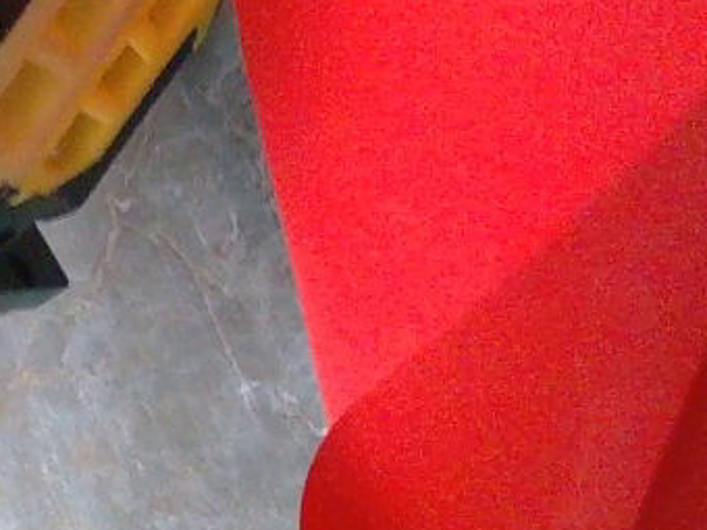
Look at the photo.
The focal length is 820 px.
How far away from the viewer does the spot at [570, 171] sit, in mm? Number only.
87

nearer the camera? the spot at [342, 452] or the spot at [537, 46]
spot at [537, 46]

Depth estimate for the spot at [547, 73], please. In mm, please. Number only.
86

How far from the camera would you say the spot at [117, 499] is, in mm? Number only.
235

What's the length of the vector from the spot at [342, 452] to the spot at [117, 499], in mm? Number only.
139

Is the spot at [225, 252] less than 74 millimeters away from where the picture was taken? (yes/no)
No.

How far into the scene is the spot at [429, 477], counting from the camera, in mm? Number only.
111

